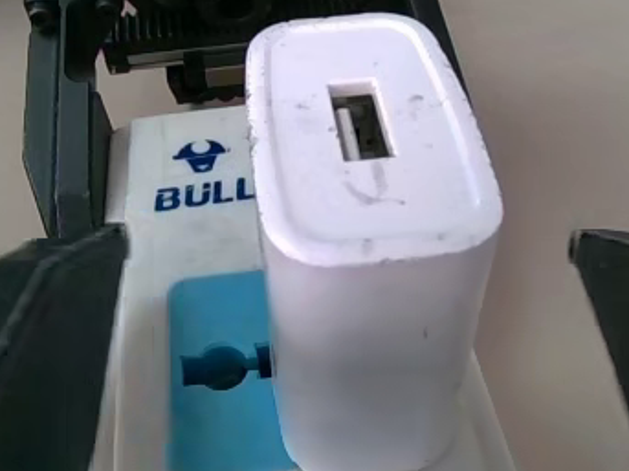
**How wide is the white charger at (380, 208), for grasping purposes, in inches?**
About 0.9 in across.

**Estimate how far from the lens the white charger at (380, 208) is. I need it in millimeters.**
The white charger at (380, 208) sits about 78 mm away.

